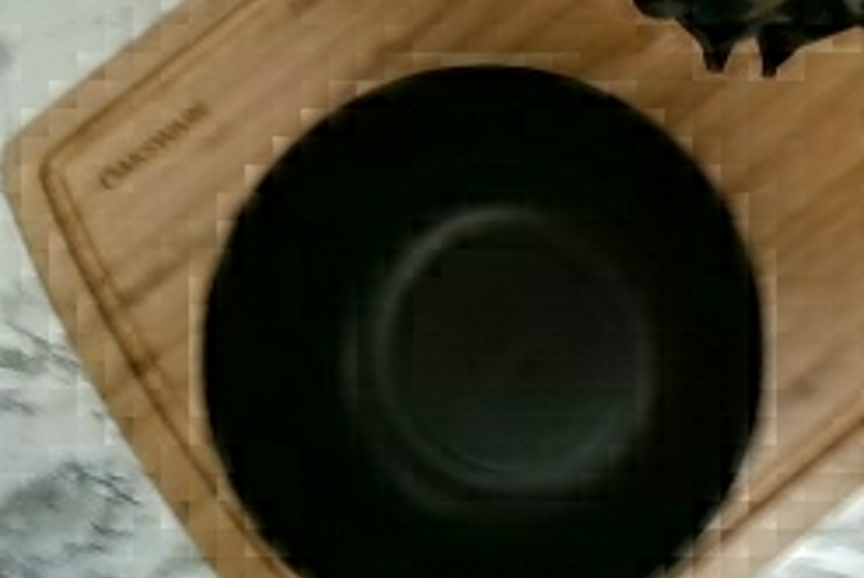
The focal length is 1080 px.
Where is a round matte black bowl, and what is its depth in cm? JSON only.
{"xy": [484, 327], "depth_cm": 38.3}
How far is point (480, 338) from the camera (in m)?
0.382
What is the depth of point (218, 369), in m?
0.326
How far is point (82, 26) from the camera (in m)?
0.446
